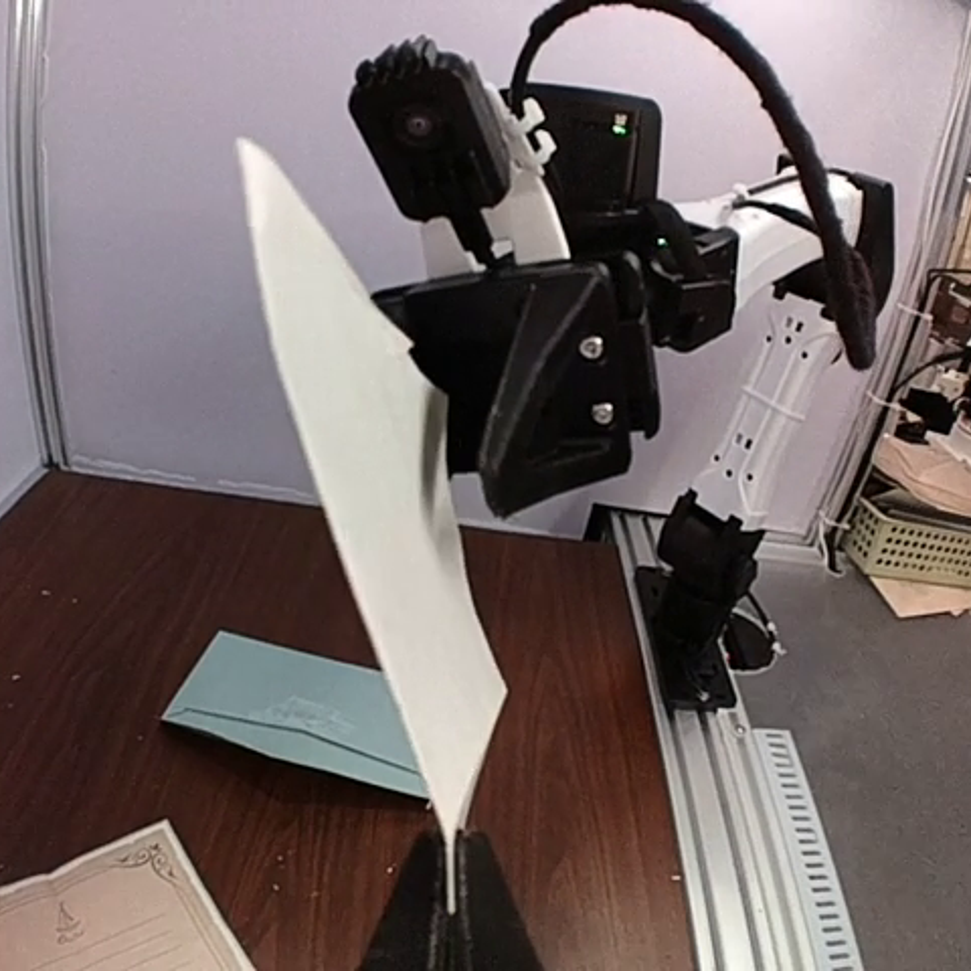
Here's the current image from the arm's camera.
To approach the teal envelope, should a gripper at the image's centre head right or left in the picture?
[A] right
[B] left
B
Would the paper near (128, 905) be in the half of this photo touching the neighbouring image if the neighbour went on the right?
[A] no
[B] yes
A
